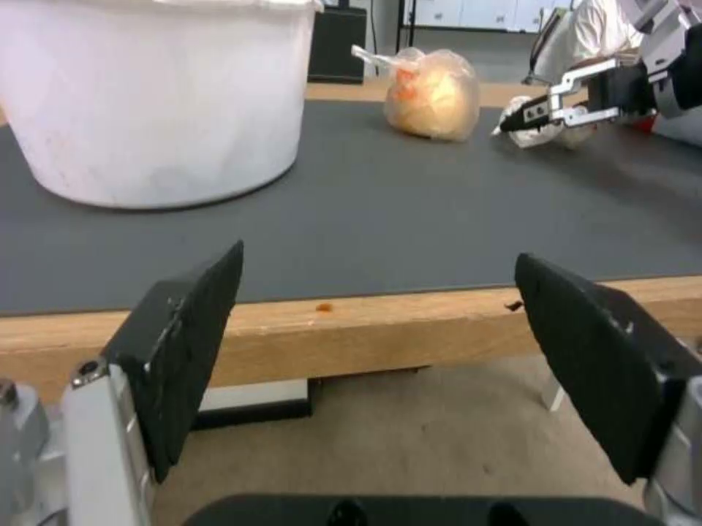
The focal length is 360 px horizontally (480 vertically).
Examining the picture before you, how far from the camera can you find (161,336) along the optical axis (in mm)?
82

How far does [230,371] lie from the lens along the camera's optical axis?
0.188 m

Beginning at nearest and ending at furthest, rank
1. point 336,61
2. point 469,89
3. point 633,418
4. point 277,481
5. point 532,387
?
point 633,418 → point 469,89 → point 336,61 → point 277,481 → point 532,387

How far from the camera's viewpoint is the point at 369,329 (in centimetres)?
19.2

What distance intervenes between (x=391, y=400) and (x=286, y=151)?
95.9cm

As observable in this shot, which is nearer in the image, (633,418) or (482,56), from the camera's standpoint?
(633,418)

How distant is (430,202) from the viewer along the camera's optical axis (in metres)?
0.288

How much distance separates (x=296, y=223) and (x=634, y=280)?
227 millimetres

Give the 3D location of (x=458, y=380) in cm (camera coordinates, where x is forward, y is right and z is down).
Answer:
(123.6, 37.5, 30.0)

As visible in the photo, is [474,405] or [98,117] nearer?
[98,117]

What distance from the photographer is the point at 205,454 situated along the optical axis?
3.246 feet

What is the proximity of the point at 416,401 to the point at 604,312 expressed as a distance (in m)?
1.134

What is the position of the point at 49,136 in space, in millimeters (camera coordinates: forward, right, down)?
(230, -197, -64)

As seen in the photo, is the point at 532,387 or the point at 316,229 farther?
the point at 532,387

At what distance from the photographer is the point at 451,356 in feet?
0.684

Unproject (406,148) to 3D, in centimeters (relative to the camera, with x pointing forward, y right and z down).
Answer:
(38.6, 6.1, -9.5)

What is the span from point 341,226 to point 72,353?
0.163 metres

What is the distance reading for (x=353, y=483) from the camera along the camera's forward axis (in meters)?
0.958

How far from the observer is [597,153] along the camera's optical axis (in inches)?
16.20

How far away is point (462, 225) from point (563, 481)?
3.340ft

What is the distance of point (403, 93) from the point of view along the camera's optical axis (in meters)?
0.387

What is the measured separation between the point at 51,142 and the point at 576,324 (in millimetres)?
302

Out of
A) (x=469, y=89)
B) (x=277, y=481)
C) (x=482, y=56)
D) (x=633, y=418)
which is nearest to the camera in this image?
(x=633, y=418)
